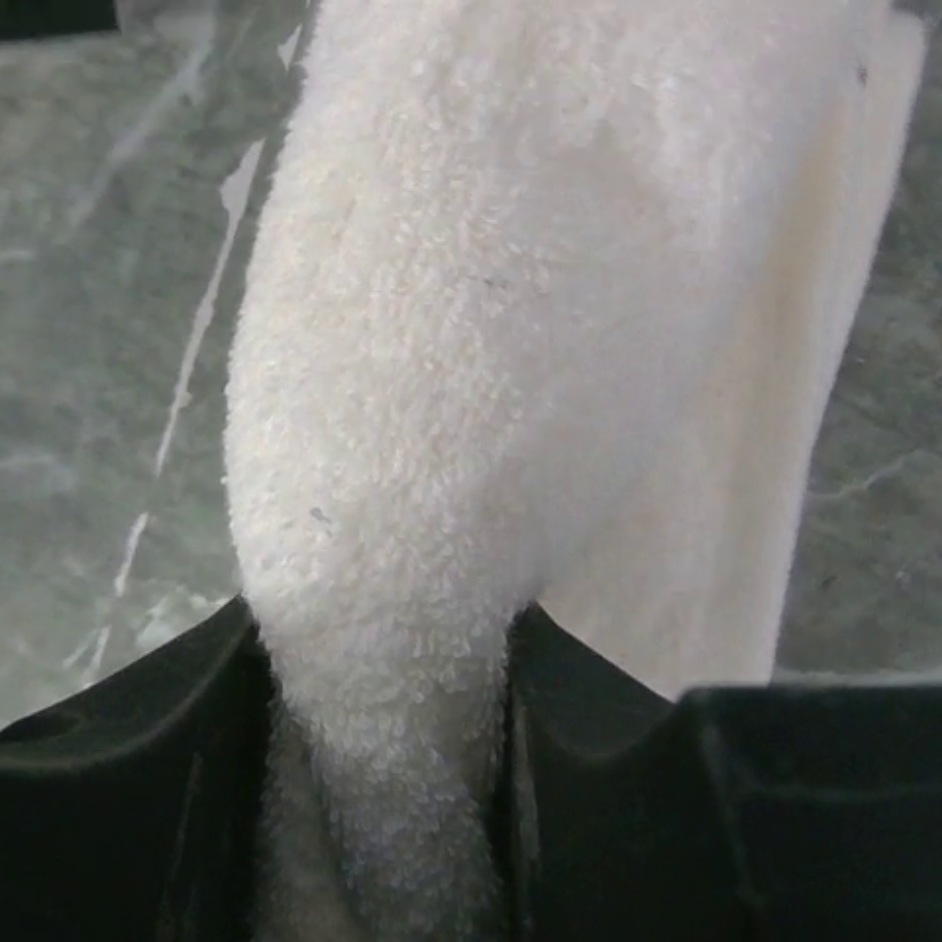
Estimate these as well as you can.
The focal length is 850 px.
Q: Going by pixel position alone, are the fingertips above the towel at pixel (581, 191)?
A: No.
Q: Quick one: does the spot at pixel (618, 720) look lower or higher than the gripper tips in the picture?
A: Lower.
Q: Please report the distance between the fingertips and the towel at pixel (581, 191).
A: 71 mm.
